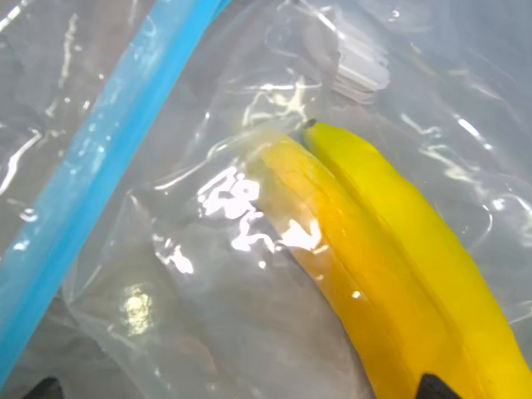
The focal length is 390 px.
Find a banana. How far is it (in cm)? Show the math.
Location: (389, 265)
Edge pixels: (349, 336), (480, 278)
Size in pixels = sqrt((480 - 349)^2 + (336 - 278)^2) = 143 px
Physical size: about 5.9 cm
Distance = focal length * physical size / size in pixels = 390 * 5.9 / 143 = 16.1 cm
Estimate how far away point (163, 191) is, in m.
0.16
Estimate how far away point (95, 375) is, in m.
0.13
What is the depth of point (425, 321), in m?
0.15
